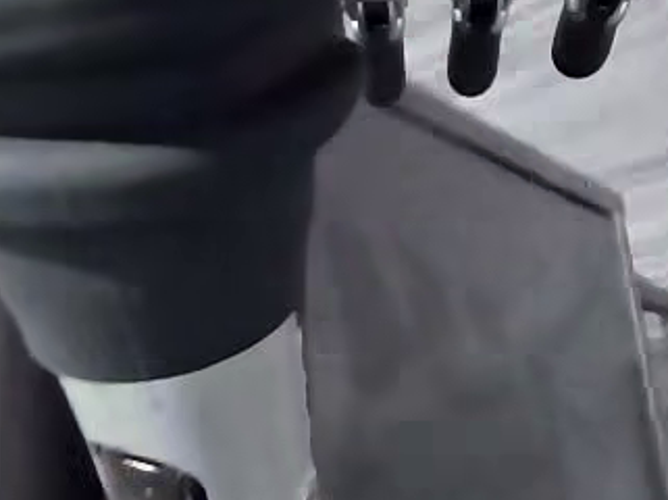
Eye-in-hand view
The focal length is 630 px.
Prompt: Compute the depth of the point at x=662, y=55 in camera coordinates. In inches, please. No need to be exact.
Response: 26 in

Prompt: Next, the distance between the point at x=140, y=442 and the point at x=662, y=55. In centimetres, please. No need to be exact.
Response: 75 cm

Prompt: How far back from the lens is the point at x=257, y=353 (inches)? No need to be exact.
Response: 3 in

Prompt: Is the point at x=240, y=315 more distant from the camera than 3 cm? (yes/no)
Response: yes

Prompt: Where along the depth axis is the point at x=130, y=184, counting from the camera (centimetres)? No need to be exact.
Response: 5 cm

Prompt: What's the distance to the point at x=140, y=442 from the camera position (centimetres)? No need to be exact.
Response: 7 cm

